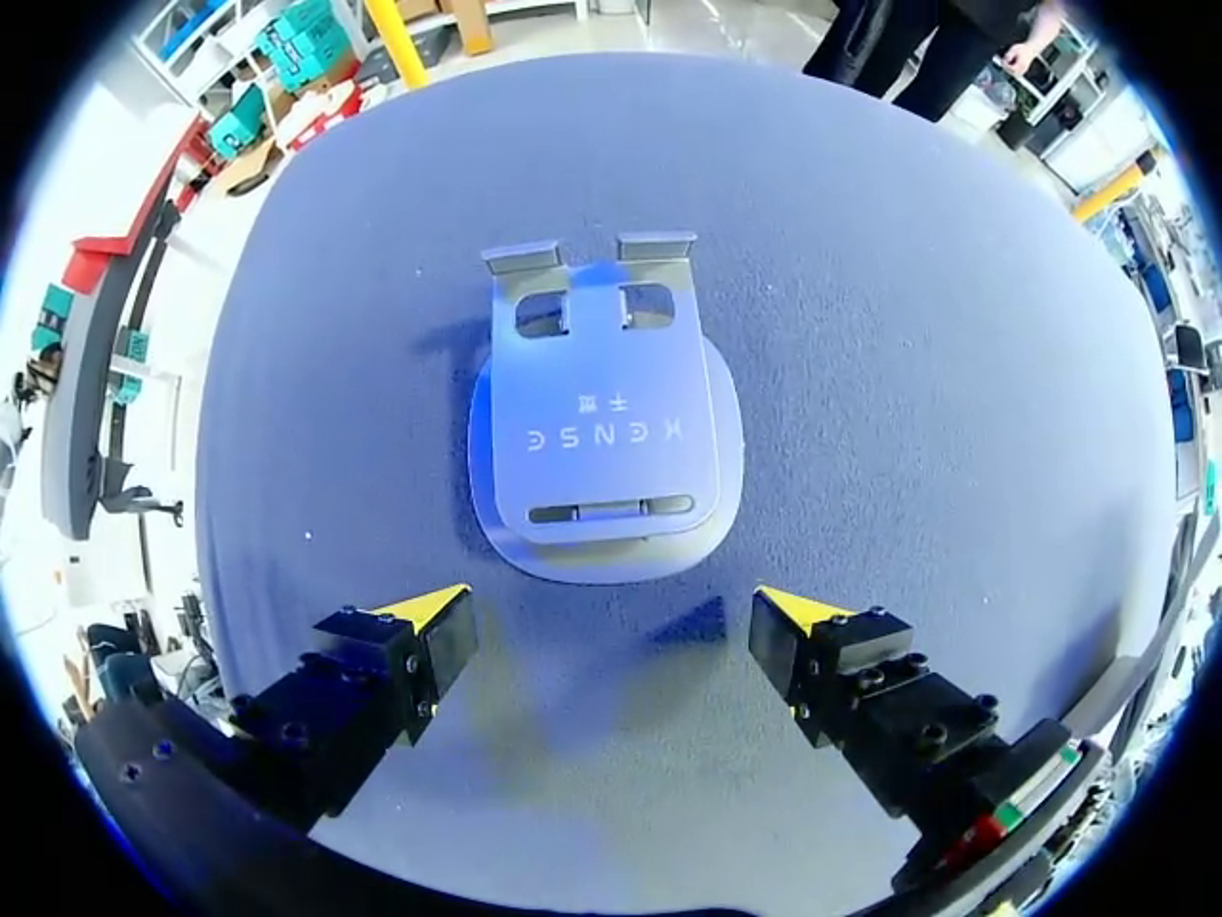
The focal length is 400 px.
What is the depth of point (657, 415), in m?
0.102
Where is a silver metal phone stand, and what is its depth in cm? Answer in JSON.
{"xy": [602, 423], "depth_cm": 10.2}
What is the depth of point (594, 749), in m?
0.110
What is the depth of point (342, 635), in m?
0.062
